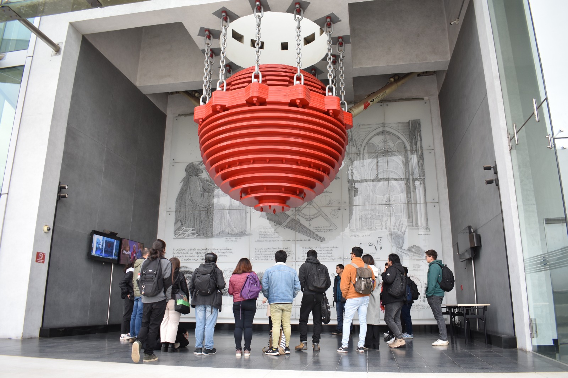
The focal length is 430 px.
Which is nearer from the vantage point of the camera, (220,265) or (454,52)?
(454,52)

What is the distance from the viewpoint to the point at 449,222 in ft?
32.3

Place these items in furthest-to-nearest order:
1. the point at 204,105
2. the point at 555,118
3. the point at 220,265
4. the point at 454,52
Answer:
the point at 220,265 → the point at 454,52 → the point at 204,105 → the point at 555,118

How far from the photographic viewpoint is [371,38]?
9.53m

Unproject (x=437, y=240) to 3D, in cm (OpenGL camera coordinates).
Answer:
(352, -118, -977)

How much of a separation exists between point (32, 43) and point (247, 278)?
6394 millimetres

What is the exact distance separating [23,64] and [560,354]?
9466mm

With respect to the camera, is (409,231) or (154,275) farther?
(409,231)

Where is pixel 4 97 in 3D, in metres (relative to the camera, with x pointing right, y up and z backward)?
(-5.12, 1.68, -7.80)

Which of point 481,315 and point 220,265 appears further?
point 220,265

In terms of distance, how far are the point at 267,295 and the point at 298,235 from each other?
482cm

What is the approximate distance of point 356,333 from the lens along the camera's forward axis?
888cm

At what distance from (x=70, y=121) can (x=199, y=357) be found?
5386mm

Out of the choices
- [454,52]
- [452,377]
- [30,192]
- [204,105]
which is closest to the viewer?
[452,377]

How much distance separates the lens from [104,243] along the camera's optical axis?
8.85 metres

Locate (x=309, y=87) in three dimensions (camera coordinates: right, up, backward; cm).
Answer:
(36, 148, -617)

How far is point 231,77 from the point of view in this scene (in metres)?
6.39

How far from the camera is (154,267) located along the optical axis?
488cm

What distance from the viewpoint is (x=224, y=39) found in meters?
6.18

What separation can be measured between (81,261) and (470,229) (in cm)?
738

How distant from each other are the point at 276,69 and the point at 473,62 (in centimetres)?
365

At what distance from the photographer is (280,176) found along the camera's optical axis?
5562 mm

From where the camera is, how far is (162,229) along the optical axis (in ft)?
36.3
